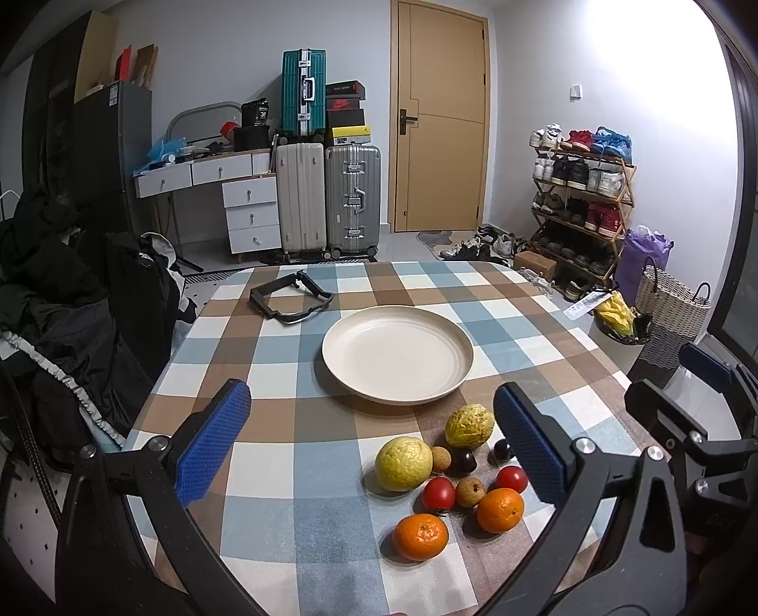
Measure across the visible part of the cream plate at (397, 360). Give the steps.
True size ~ 19.4 cm
Edge pixels: (323, 355), (473, 355)
Apparent size = 473 - 323 = 150 px
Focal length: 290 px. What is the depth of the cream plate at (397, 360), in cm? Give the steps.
Depth = focal length * true size / apparent size = 290 * 19.4 / 150 = 37.5 cm
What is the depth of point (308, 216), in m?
1.741
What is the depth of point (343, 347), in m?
0.392
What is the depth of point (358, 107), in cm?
162.8
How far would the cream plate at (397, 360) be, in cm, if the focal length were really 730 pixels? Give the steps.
Depth = focal length * true size / apparent size = 730 * 19.4 / 150 = 94.4 cm
